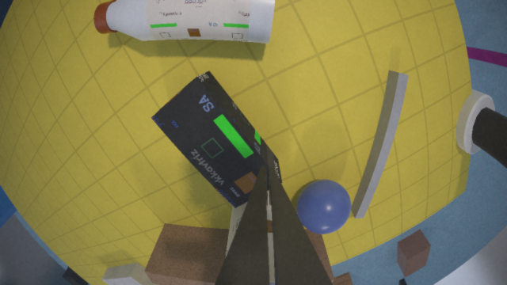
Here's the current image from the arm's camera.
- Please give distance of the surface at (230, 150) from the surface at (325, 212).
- 4.0 inches
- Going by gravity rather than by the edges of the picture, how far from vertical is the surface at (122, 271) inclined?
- 0 deg
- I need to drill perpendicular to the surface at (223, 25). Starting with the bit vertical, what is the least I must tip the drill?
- 40 deg
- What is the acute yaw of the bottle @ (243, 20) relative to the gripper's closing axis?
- 6 deg
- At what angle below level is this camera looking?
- 65 deg
